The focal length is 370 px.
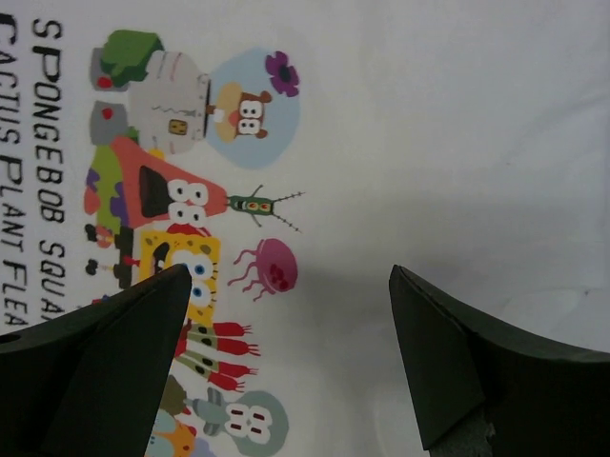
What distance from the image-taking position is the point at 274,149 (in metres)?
0.22

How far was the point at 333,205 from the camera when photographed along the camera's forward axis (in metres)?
0.22

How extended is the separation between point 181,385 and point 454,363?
235mm

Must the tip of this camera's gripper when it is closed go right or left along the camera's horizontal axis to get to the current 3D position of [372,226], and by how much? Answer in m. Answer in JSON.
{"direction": "right", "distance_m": 0.045}

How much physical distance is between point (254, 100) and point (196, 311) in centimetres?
14.3

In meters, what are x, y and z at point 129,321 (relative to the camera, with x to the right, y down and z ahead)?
(-0.047, 0.023, 0.099)

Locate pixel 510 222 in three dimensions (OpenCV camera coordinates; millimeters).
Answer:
(110, -6, 199)

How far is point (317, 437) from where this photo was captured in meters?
0.25

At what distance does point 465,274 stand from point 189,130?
0.18 m

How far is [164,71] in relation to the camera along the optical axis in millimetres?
225

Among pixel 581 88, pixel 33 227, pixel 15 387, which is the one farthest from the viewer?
pixel 33 227

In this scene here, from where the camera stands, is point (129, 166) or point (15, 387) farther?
point (129, 166)

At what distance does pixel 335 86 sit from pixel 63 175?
195mm

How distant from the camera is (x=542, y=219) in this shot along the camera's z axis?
196mm

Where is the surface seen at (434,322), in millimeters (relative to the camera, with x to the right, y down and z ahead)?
(35, 24, 101)

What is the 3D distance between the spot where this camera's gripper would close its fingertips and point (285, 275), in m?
0.09

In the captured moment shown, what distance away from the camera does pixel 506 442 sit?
0.229 feet

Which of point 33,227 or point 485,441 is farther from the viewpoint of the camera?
point 33,227

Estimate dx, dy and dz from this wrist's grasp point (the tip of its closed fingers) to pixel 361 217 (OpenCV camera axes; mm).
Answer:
(39, -26, 67)

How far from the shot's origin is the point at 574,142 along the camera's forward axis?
0.608 feet

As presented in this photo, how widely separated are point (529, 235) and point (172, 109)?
0.22m

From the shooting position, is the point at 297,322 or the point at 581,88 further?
the point at 297,322

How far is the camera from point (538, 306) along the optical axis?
0.666ft

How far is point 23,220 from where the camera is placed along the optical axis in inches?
10.69

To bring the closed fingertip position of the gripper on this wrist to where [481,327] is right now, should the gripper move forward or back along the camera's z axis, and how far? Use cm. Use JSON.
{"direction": "back", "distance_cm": 6.3}

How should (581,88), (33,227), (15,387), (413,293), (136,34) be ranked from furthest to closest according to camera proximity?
(33,227), (136,34), (581,88), (413,293), (15,387)

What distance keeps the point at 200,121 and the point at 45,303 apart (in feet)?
0.63
